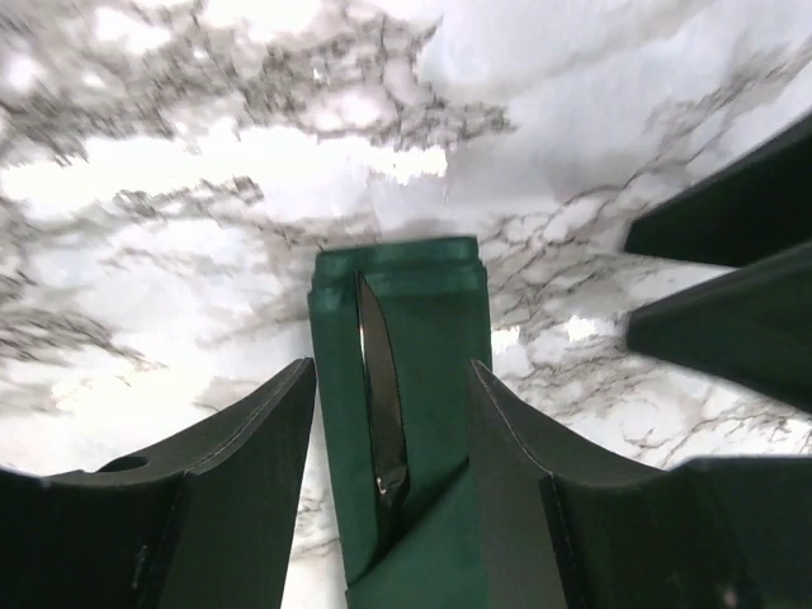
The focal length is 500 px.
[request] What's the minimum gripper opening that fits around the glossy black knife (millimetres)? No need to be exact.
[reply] 16 mm
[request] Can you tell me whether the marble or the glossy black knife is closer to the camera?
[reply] The marble
